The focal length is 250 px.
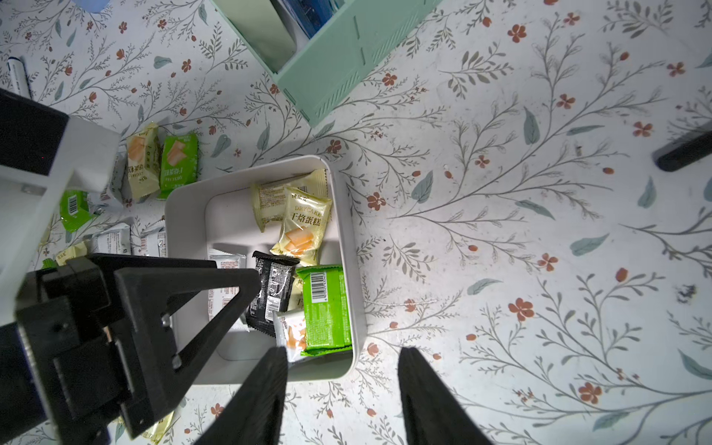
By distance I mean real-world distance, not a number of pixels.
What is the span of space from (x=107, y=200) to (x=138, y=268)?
0.993ft

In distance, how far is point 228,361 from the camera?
29.0 cm

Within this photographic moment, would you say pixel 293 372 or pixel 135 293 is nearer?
pixel 135 293

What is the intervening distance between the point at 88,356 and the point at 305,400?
0.215 meters

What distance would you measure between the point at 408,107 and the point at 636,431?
1.073ft

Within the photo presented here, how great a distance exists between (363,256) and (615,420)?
0.798 feet

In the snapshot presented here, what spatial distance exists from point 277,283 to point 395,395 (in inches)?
6.28

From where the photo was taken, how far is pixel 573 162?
0.750ft

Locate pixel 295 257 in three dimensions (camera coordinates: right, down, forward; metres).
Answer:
(-0.052, 0.040, 0.265)

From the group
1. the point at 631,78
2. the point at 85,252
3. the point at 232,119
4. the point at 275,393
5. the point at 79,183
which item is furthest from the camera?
the point at 85,252

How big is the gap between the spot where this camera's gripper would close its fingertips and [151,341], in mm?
104

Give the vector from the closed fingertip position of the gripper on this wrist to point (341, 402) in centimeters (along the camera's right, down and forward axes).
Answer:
(-0.4, 12.9, 16.5)

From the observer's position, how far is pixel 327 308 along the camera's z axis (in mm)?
236

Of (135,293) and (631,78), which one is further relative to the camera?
(631,78)

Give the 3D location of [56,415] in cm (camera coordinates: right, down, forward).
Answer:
(-11.5, 7.4, 9.9)

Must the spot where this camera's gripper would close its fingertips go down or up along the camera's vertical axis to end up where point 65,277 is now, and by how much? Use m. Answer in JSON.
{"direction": "up", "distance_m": 0.024}

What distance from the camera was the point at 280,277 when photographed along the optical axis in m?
0.267

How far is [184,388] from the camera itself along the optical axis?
0.133 metres

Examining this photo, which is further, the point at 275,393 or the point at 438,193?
the point at 438,193

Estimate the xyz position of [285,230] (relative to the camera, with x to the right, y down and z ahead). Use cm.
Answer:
(-6.3, 1.3, 26.3)

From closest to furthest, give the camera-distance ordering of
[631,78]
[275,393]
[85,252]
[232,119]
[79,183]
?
[275,393], [79,183], [631,78], [232,119], [85,252]

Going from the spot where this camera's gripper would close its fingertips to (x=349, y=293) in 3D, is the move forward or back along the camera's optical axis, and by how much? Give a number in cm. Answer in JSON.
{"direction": "forward", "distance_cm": 11.6}

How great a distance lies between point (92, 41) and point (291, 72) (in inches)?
17.25

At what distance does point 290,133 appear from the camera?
0.302 metres

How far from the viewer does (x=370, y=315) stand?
261mm

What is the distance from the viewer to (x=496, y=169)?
0.243 meters

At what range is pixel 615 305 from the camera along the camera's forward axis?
0.212m
